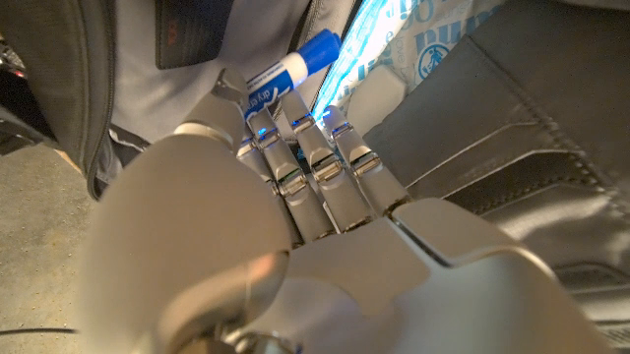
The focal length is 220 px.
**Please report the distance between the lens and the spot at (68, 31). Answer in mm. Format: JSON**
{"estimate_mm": 94}

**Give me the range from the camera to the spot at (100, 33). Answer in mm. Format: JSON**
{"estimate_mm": 95}

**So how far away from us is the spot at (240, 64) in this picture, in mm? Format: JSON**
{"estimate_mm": 174}

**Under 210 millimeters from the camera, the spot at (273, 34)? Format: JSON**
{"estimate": true}

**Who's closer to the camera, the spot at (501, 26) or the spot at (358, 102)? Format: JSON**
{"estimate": "spot at (501, 26)"}

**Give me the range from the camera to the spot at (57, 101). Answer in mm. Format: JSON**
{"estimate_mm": 115}

